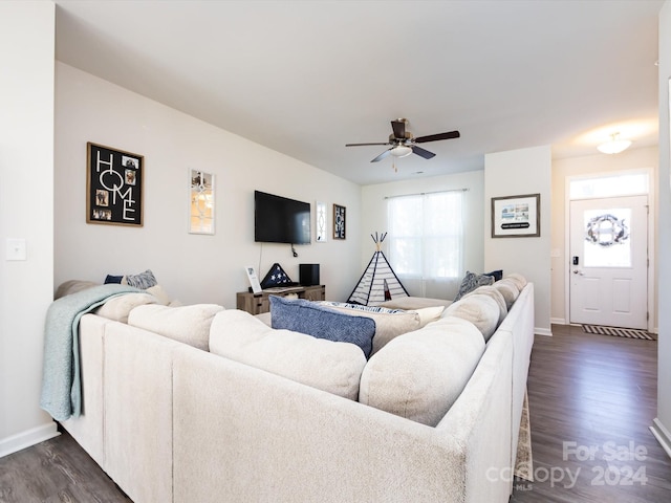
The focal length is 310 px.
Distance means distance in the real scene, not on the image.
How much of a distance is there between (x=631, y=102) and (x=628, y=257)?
246 cm

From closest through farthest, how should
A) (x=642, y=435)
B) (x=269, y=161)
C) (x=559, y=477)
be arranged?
(x=559, y=477), (x=642, y=435), (x=269, y=161)

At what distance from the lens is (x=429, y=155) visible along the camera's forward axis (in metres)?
3.47

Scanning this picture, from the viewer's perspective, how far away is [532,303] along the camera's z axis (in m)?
3.36

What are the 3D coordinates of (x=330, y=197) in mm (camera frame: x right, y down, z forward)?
(-84, -966, 5492)

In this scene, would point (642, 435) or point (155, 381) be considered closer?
point (155, 381)

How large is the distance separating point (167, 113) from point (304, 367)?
10.5 ft

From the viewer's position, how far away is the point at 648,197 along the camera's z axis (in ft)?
13.8

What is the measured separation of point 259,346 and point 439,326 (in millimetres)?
619

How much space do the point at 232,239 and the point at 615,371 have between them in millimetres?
4095

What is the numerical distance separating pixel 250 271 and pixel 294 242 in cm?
89

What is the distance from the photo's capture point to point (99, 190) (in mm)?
2529

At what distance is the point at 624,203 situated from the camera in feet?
14.3

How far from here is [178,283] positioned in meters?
3.11

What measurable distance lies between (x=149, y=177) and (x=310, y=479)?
3.01 metres

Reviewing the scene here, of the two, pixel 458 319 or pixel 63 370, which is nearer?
pixel 458 319

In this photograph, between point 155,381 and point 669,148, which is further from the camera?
point 669,148

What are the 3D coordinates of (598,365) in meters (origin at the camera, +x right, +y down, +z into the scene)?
(2.54, 1.10, 2.97)

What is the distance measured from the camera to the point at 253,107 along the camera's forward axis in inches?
120

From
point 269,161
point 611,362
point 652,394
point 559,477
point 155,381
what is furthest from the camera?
point 269,161

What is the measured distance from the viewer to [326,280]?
5316mm

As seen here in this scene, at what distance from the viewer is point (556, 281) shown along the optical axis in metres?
4.82

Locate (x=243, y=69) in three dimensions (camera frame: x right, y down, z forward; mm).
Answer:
(-727, -1442, 2432)
